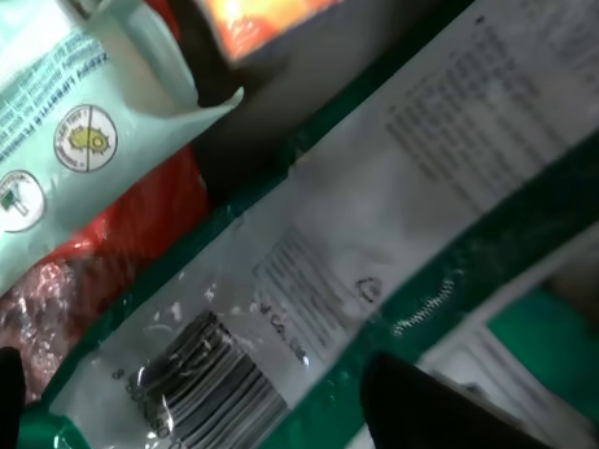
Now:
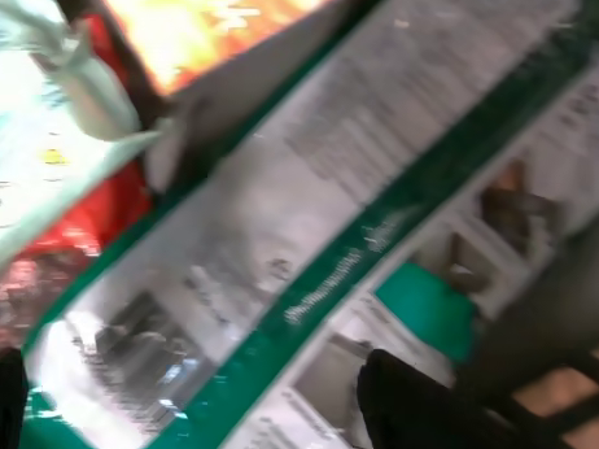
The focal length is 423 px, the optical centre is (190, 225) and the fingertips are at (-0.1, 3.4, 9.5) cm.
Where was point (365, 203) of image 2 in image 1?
[487, 211]
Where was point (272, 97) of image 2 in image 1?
[376, 68]
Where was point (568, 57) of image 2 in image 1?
out of view
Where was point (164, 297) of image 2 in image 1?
[226, 321]
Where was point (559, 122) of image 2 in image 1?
out of view
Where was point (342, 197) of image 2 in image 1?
[457, 203]
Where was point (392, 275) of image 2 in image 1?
[515, 305]
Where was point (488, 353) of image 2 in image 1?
out of view
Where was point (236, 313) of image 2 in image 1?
[314, 343]
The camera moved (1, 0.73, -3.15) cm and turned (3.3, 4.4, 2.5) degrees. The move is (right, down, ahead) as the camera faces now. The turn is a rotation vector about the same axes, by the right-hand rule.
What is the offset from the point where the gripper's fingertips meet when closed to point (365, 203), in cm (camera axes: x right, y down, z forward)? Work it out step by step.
Same point in image 1: (487, 211)
Lens distortion: small
Corrected for the turn = (487, 211) rotated by (-3.3, -4.4, -2.5) degrees = (440, 224)
Parallax in x = 440 - 365 = 75 px
Pixels from centre = 440 - 190 = 250 px
Depth = (focal length * move right - pixels from centre * move ahead) / parallax = (423 * 1 - 250 * (-3.15)) / 75 = (423 - (-787.5)) / 75 = 1210.5 / 75 = 16.1 cm
Right of the camera = (x - centre x) * depth / focal length = (365 - 190) * 16.1 / 423 = 6.7 cm
Down from the camera = (y - centre y) * depth / focal length = (203 - 225) * 16.1 / 423 = -0.8 cm
From the fingertips = (right, down, depth) - fingertips = (6.7, -0.8, 16.1) - (-0.1, 3.4, 9.5) = (6.8, -4.2, 6.6) cm
Is that point where the fingertips would close? no
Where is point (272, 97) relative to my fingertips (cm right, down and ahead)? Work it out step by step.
Same point in image 1: (376, 68)
Lens distortion: small
Corrected for the turn = (376, 68) rotated by (-3.3, -4.4, -2.5) degrees = (329, 92)
Parallax in x = 329 - 272 = 57 px
Pixels from centre = 329 - 190 = 139 px
Depth = (focal length * move right - pixels from centre * move ahead) / parallax = (423 * 1 - 139 * (-3.15)) / 57 = (423 - (-437.85)) / 57 = 860.85 / 57 = 15.1 cm
Right of the camera = (x - centre x) * depth / focal length = (272 - 190) * 15.1 / 423 = 2.9 cm
Down from the camera = (y - centre y) * depth / focal length = (97 - 225) * 15.1 / 423 = -4.6 cm
From the fingertips = (right, down, depth) - fingertips = (2.9, -4.6, 15.1) - (-0.1, 3.4, 9.5) = (3.0, -8.0, 5.6) cm
Is that point where the fingertips would close? no
